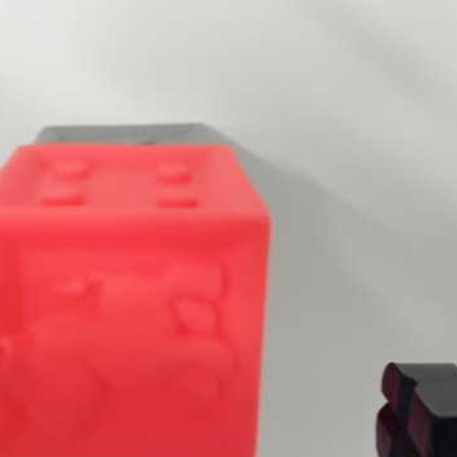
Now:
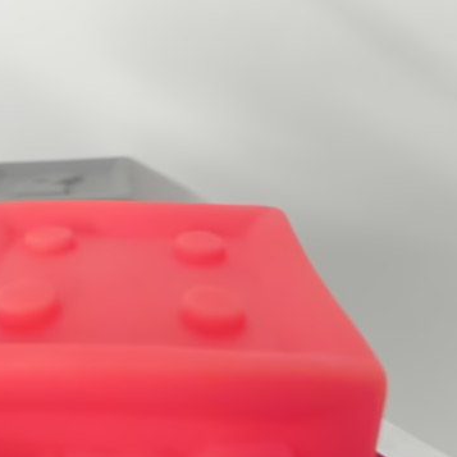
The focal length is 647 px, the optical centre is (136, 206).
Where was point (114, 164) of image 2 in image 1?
[188, 131]
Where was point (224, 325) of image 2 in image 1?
moved
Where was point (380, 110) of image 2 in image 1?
out of view
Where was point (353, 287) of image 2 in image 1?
[446, 278]
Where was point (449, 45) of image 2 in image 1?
out of view
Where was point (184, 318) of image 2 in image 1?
moved
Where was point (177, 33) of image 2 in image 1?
out of view
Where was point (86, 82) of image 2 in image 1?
[163, 36]
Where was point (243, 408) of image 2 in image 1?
moved
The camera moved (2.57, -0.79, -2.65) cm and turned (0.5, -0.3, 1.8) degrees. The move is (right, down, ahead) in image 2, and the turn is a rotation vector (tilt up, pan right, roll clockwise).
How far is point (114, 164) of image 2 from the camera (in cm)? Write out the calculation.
Same point in image 1: (188, 131)
Lens distortion: small
Corrected for the turn = (188, 131) rotated by (-0.5, 0.3, -1.8) degrees = (189, 135)
Parallax in x = 189 - 114 = 75 px
Pixels from centre = 189 - 136 = 53 px
Depth = (focal length × move right - pixels from centre × move ahead) / parallax = (647 × 2.57 - 53 × (-2.65)) / 75 = (1662.79 - (-140.45)) / 75 = 1803.24 / 75 = 24.0 cm
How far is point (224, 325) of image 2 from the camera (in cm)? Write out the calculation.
Same point in image 1: it moved, so can't triangulate
Estimated depth ≈ 7.3 cm
